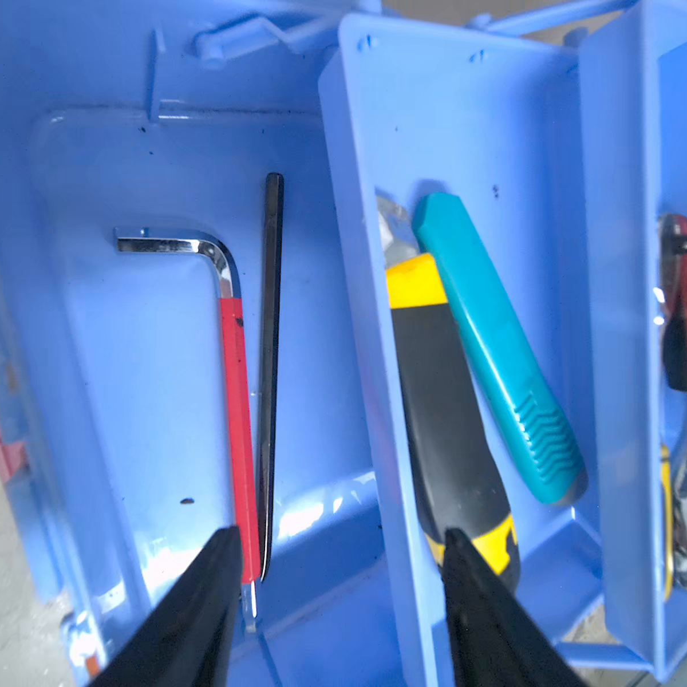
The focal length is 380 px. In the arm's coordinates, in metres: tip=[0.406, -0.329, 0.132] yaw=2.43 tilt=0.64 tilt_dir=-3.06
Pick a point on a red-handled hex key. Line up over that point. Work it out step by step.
Red-handled hex key: at (239, 417)
Going straight down, the gripper lands at: (236, 438)
Error right in the picture ≈ 0.001 m
Error up in the picture ≈ 0.009 m
Picture right, in the arm's axes = (cos(yaw), sin(yaw)) = (cos(2.43), sin(2.43)) = (-0.757, 0.653)
Picture up, in the arm's axes = (-sin(yaw), cos(yaw)) = (-0.653, -0.757)
Move = error right × picture right + error up × picture up = 0.001 × (-0.757, 0.653) + 0.009 × (-0.653, -0.757) = (-0.007, -0.006) m
Target = tip + move = (0.406, -0.329) + (-0.007, -0.006) = (0.399, -0.335) m
Distance to move = √((-0.007)² + (-0.006)²) = 0.009 m
Lined up to begin with (within 0.02 m)? 0.009 < 0.02, so yes
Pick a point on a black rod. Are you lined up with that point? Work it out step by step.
Black rod: at (270, 356)
Going straight down, the gripper lands at: (236, 438)
Error right in the picture ≈ 0.018 m
Error up in the picture ≈ 0.036 m
Picture right, in the arm's axes = (cos(yaw), sin(yaw)) = (cos(2.43), sin(2.43)) = (-0.757, 0.653)
Picture up, in the arm's axes = (-sin(yaw), cos(yaw)) = (-0.653, -0.757)
Move = error right × picture right + error up × picture up = 0.018 × (-0.757, 0.653) + 0.036 × (-0.653, -0.757) = (-0.037, -0.015) m
Target = tip + move = (0.406, -0.329) + (-0.037, -0.015) = (0.369, -0.344) m
Distance to move = √((-0.037)² + (-0.015)²) = 0.040 m
Lined up (within 0.02 m)? 0.040 ≥ 0.02, so no
